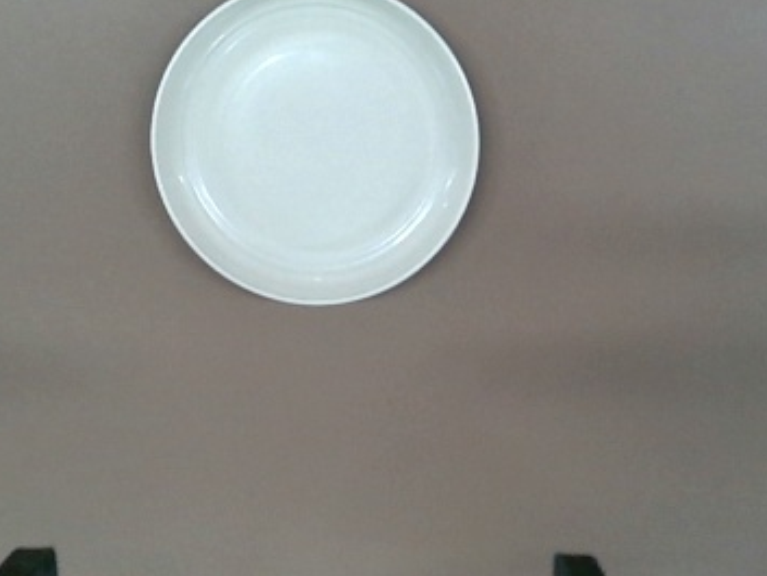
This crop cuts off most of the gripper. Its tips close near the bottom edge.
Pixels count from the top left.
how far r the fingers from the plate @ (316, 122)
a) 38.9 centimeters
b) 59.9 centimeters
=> a) 38.9 centimeters
